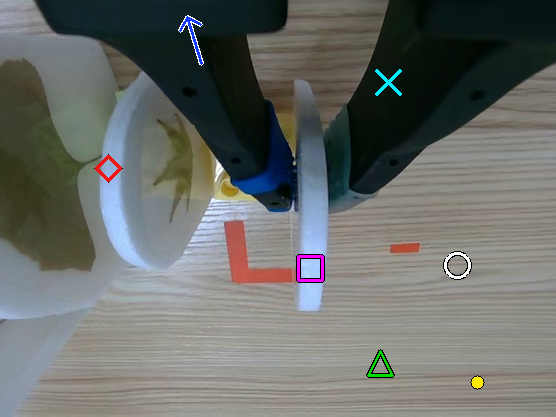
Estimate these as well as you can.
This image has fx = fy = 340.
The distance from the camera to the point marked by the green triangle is 8.7 in.
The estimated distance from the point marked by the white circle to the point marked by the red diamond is 7.1 in.
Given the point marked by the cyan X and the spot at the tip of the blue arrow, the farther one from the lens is the point marked by the cyan X.
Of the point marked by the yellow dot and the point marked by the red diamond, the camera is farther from the point marked by the yellow dot.
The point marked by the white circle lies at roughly 7.3 in from the camera.
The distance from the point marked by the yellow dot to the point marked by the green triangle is 2.7 in.
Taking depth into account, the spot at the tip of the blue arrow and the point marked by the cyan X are 2.1 in apart.
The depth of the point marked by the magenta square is 3.6 in.
